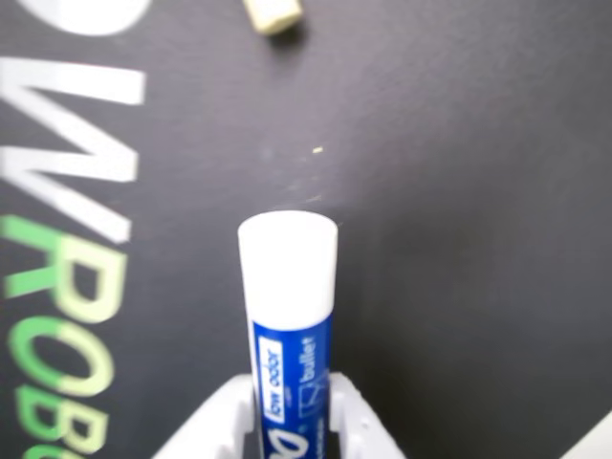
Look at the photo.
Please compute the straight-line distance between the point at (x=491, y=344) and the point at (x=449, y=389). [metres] 0.023 m
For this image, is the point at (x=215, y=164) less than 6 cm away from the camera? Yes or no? No
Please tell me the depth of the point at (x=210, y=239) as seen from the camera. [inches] 3.8 in
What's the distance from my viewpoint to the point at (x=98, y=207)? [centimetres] 9.6 cm
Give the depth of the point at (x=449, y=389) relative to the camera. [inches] 4.5 in
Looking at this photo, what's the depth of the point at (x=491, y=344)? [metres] 0.107 m
